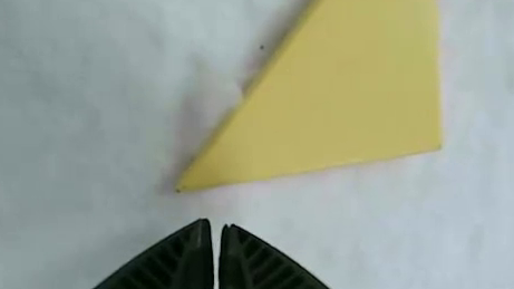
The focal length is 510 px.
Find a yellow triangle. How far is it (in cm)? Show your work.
Location: (345, 94)
Edge pixels: (288, 39), (435, 148)
Size in the image = sqrt((435 - 288)^2 + (148 - 39)^2) = 183 px
Physical size ≈ 5.2 cm
Depth = focal length * physical size / size in the image = 510 * 5.2 / 183 = 14.5 cm
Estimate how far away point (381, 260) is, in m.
0.155
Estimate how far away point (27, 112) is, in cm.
13.6
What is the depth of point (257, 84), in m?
0.139
